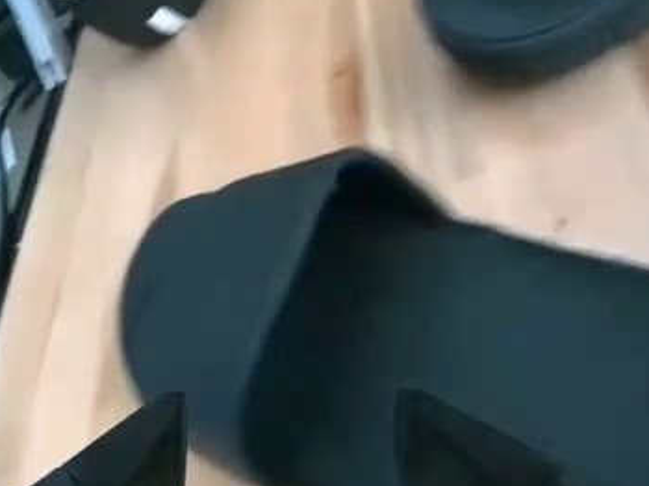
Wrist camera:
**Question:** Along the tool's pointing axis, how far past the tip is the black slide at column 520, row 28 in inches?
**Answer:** 4.4 inches

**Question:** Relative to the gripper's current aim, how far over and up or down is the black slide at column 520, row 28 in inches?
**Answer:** right 3.1 inches, then up 2.9 inches

